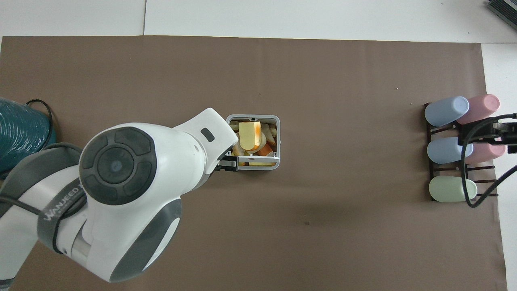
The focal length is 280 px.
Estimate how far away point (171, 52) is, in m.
0.927
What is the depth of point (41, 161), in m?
0.296
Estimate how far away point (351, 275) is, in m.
0.828
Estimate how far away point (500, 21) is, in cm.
94.2
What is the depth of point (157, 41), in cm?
92.4
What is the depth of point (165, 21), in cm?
93.5
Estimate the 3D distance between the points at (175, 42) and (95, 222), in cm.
79.5
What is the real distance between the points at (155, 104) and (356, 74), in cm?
66.5
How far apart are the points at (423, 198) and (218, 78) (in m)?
0.749
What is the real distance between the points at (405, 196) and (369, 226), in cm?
14.5
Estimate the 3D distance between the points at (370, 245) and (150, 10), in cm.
104.6
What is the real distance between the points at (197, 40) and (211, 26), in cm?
7.0
